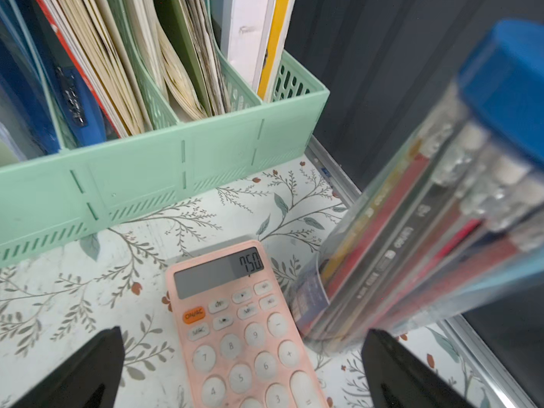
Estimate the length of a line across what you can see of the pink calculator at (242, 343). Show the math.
Real size ≈ 9.0 cm
Opposite edges: (182, 357), (297, 331)
Size in the image = √((297 - 182)² + (357 - 331)²) = 118 px
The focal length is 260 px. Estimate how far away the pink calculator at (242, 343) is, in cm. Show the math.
Depth = focal length × real size / size in the image = 260 × 9.0 / 118 = 19.8 cm
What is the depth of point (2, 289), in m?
0.200
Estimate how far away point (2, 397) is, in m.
0.167
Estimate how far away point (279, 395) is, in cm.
18.6
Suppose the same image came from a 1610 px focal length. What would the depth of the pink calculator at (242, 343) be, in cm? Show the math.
Depth = focal length × real size / size in the image = 1610 × 9.0 / 118 = 122.8 cm
